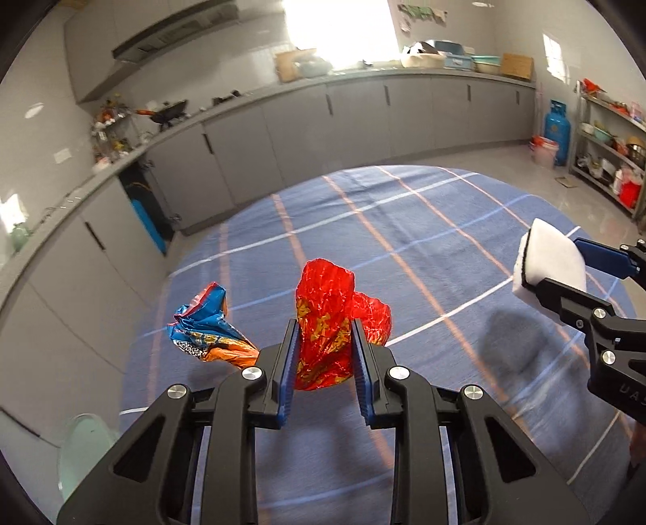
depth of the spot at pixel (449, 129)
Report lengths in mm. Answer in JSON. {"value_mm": 1670}
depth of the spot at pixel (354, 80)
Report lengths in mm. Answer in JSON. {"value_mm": 1285}
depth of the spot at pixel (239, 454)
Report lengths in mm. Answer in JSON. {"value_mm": 44}
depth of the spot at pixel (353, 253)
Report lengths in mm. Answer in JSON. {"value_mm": 264}
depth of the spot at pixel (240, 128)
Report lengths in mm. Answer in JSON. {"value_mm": 1322}
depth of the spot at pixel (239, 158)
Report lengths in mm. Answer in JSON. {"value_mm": 1448}
